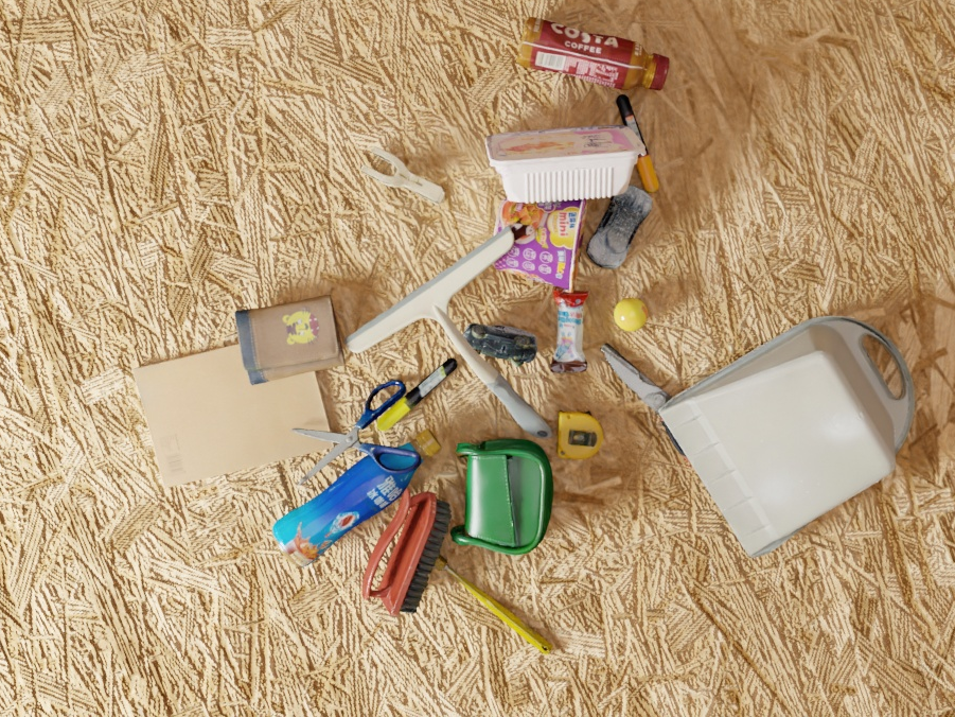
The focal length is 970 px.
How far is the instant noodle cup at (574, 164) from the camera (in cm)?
111.7
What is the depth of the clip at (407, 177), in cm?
114.7
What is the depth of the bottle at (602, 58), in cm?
114.1
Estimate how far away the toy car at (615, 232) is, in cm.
116.2
